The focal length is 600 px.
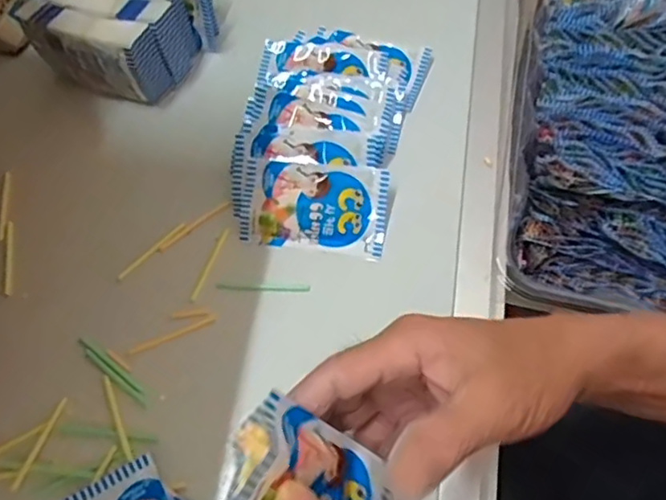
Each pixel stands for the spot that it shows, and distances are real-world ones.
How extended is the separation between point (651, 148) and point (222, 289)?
381 mm

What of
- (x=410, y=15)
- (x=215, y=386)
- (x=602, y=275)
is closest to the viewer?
(x=215, y=386)

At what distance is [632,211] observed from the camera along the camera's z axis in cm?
50.4

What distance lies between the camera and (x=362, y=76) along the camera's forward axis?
48.8 centimetres

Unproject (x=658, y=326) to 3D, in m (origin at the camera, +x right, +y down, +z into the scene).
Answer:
(0.161, 0.038, 0.297)

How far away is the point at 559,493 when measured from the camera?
488mm

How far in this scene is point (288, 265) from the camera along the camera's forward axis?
0.423m

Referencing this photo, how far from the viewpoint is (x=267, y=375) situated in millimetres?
389

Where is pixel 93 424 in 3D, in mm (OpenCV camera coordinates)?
(-149, 109, 373)

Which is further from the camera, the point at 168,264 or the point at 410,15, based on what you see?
the point at 410,15

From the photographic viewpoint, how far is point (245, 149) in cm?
44.0

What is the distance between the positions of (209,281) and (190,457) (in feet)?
0.384

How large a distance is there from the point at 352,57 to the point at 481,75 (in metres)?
0.115

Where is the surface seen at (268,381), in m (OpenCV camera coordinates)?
(-0.041, 0.085, 0.387)

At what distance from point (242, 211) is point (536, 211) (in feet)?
0.819

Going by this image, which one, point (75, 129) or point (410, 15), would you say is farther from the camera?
point (410, 15)

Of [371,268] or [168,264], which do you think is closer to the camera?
[371,268]

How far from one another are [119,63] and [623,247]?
0.428m

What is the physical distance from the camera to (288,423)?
25.5cm

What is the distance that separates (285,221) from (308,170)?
0.136 feet

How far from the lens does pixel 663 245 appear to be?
0.494m

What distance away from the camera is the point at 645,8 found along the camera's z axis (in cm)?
55.0

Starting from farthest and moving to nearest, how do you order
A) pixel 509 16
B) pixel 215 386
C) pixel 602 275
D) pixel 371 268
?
pixel 509 16 → pixel 602 275 → pixel 371 268 → pixel 215 386
